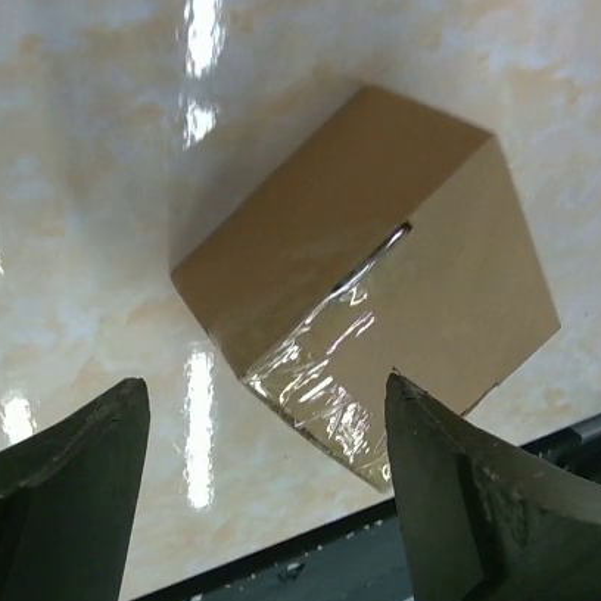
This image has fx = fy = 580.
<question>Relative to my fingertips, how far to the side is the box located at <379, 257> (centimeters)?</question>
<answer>About 3.2 cm right, I think.</answer>
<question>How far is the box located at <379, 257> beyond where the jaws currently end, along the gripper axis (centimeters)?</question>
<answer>Around 3.7 cm to go.</answer>
